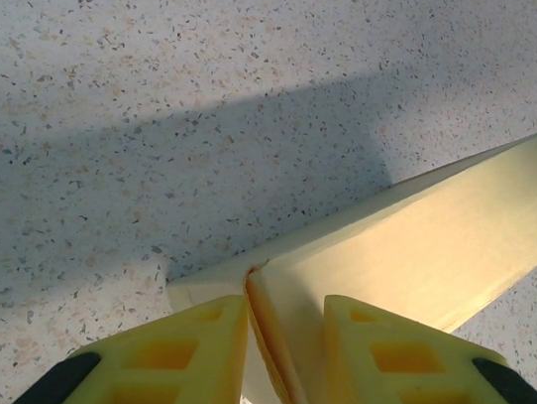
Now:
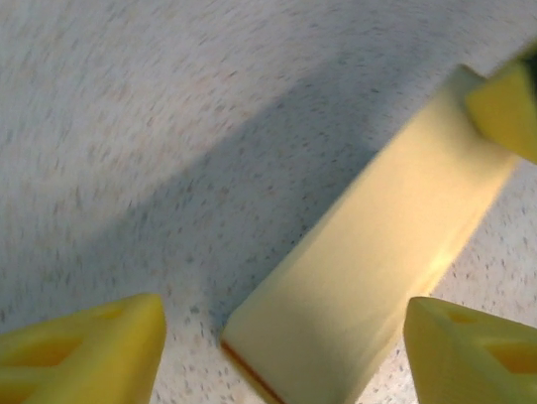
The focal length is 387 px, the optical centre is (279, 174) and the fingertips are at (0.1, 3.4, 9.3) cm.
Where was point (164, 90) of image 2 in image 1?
[206, 10]
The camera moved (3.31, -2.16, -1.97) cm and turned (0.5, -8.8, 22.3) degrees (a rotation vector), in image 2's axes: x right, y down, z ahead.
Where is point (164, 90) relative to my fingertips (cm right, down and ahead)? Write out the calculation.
Same point in image 1: (206, 10)
Lens distortion: small
Corrected for the turn = (206, 10) rotated by (-0.5, 8.8, -22.3) degrees = (211, 46)
Shift in x = 211 - 164 = 47 px
Pixels from centre = 211 - 279 = -68 px
Depth = (focal length * move right - pixels from centre * move ahead) / shift = (387 * 3.31 - (-68) * (-1.97)) / 47 = (1280.97 - 133.96) / 47 = 1147.01 / 47 = 24.4 cm
Right of the camera = (x - centre x) * depth / focal length = (164 - 279) * 24.4 / 387 = -7.3 cm
Down from the camera = (y - centre y) * depth / focal length = (90 - 174) * 24.4 / 387 = -5.3 cm
From the fingertips = (right, down, depth) - fingertips = (-7.3, -5.3, 24.4) - (0.1, 3.4, 9.3) = (-7.4, -8.7, 15.1) cm
Between the fingers? no
